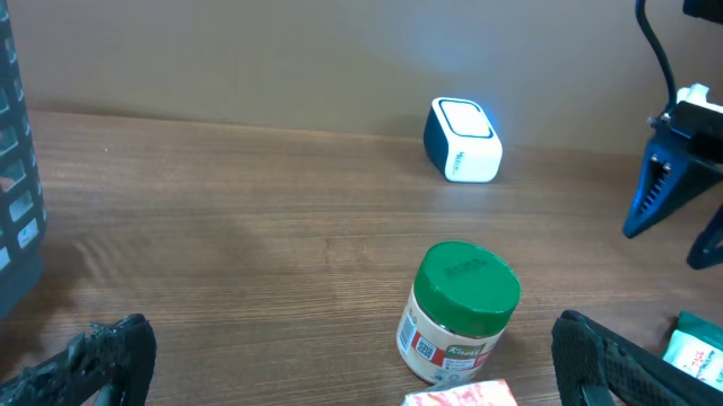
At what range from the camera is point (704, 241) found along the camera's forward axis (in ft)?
0.939

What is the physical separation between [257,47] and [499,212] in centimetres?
41.3

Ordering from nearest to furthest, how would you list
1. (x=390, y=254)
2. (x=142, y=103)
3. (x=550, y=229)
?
(x=390, y=254)
(x=550, y=229)
(x=142, y=103)

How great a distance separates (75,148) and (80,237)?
18.4cm

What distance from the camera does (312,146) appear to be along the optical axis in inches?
21.97

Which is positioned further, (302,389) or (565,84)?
(565,84)

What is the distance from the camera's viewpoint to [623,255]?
450 mm

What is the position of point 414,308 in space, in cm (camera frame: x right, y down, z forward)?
(3.5, 7.0, 24.7)

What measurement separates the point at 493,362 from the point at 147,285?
0.282 meters

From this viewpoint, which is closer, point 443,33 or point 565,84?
point 443,33

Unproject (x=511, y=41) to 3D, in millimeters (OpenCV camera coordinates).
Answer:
(243, -267, 595)

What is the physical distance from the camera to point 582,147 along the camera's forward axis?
2.448 feet

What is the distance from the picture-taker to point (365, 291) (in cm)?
32.9

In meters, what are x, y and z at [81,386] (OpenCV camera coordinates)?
(-0.053, 0.034, 0.068)

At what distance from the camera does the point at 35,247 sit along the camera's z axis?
0.260 m

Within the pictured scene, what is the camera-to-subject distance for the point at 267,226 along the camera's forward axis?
0.382m

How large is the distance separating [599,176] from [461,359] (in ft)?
1.858

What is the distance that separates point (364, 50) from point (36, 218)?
0.454 m

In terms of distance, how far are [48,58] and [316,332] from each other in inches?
20.73

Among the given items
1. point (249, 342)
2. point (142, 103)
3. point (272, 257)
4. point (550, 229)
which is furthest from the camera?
point (142, 103)

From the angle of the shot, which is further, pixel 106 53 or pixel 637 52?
pixel 637 52

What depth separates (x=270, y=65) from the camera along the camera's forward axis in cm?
54.5

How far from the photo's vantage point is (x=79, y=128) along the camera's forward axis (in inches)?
19.19
